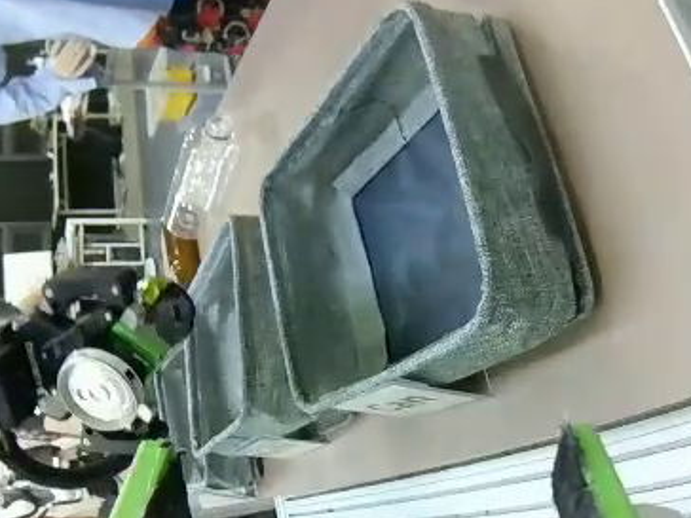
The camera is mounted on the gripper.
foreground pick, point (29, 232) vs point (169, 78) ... point (169, 78)
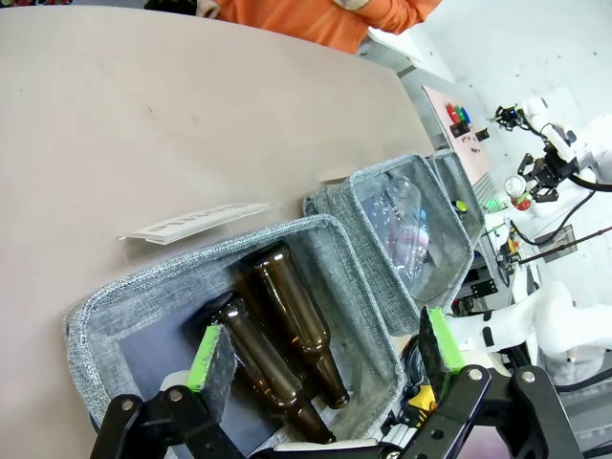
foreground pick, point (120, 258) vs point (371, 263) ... point (120, 258)
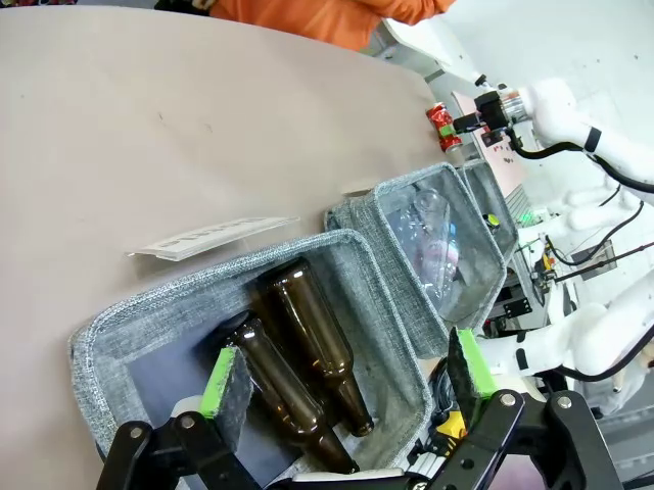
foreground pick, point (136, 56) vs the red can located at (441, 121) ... point (136, 56)
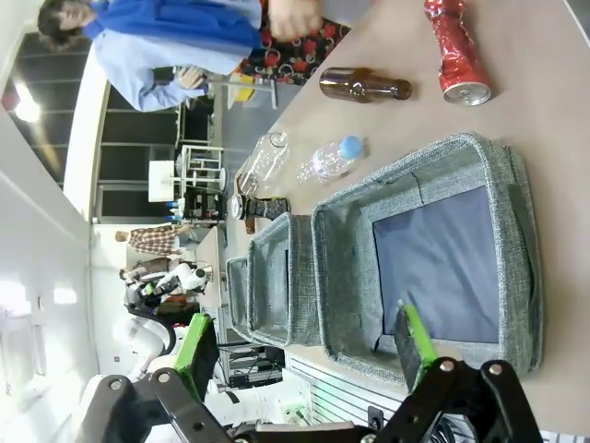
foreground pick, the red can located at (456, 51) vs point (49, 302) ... the red can located at (456, 51)
